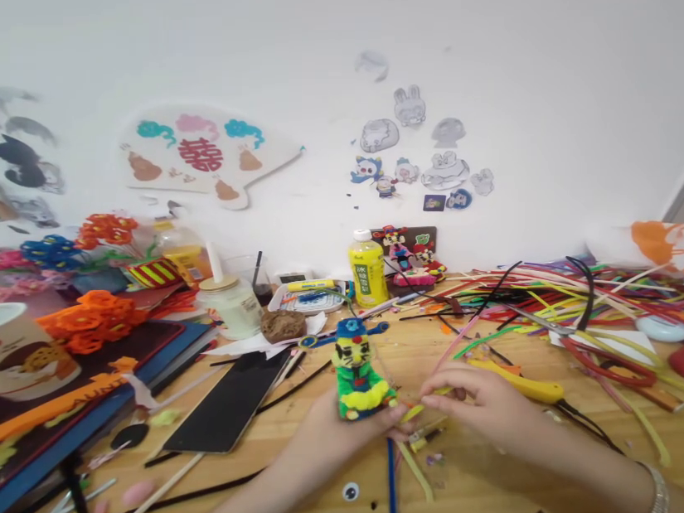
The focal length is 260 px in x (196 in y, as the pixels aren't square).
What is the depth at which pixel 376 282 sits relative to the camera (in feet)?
1.588

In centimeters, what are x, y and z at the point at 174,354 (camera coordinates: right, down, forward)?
(-24.6, 20.1, 46.5)

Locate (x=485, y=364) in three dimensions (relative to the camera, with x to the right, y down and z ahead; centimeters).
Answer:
(19.2, 19.2, 31.5)

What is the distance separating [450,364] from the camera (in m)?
0.242

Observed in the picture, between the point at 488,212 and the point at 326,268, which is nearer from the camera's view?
the point at 488,212

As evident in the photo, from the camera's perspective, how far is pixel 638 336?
0.314m

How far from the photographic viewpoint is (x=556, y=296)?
0.415 meters

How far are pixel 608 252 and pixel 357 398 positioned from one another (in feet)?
2.165

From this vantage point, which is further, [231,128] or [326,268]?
[326,268]

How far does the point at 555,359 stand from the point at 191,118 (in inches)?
29.57

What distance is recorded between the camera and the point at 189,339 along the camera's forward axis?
49.9 centimetres

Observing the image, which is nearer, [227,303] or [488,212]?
[227,303]

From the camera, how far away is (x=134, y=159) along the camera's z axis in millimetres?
550

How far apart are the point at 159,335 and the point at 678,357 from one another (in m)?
0.795

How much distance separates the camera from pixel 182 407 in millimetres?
365

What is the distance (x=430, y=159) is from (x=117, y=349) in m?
0.665

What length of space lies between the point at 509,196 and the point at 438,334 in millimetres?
402

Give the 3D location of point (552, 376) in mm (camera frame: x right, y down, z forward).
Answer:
(284, 216, 300)

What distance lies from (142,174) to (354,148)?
0.383 metres

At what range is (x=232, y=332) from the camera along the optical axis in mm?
489

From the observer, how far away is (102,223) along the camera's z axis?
0.585m
